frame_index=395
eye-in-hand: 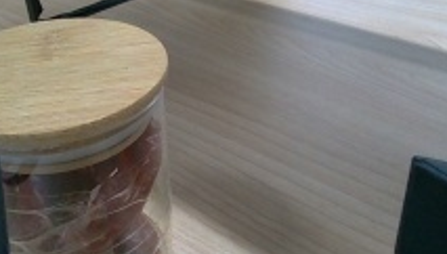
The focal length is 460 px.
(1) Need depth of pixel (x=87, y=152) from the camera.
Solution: approximately 11.0 cm
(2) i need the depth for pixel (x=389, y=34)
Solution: approximately 34.9 cm
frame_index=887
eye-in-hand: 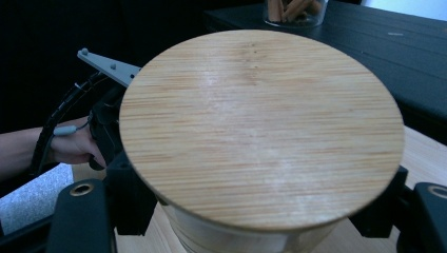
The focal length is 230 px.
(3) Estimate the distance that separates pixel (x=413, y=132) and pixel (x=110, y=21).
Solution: approximately 117.9 cm
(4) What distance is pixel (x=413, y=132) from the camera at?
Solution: approximately 43.2 cm
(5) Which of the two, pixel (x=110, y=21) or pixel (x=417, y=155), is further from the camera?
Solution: pixel (x=110, y=21)
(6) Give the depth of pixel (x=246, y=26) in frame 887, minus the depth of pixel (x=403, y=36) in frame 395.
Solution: -11.3 cm
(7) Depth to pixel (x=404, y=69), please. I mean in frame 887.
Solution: approximately 15.6 cm
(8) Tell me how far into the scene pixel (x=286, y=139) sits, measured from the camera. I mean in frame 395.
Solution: approximately 24.2 cm
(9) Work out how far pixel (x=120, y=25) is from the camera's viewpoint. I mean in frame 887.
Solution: approximately 107.7 cm
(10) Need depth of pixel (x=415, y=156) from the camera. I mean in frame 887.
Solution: approximately 38.2 cm
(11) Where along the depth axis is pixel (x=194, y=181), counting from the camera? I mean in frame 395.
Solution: approximately 21.3 cm
